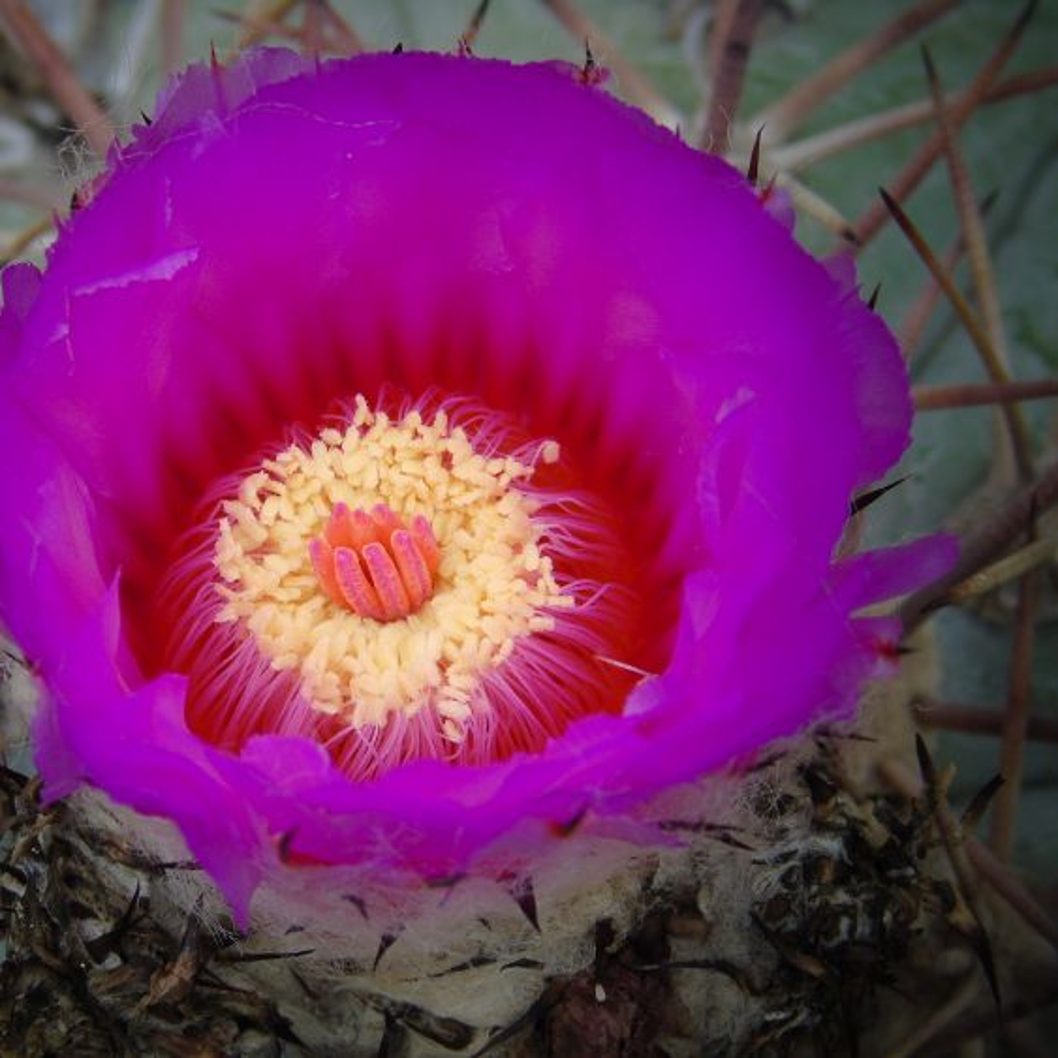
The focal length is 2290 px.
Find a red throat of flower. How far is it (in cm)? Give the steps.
Position in the image: (406, 592)
Edges: (162, 607), (636, 581)
Apparent span = sqrt((636 - 162)^2 + (607 - 581)^2) = 475 px
Actual span ≈ 3.0 cm
Distance = focal length * actual span / apparent span = 2290 * 3.0 / 475 = 14.5 cm
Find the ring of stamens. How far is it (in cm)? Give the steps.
Position in the image: (386, 566)
Edges: (217, 570), (547, 562)
Apparent span = sqrt((547 - 217)^2 + (570 - 562)^2) = 330 px
Actual span ≈ 2.1 cm
Distance = focal length * actual span / apparent span = 2290 * 2.1 / 330 = 14.6 cm
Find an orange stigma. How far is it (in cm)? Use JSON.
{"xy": [376, 562], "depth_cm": 14.3}
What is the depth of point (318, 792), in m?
0.116
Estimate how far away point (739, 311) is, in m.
0.127
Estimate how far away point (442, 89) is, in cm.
13.0
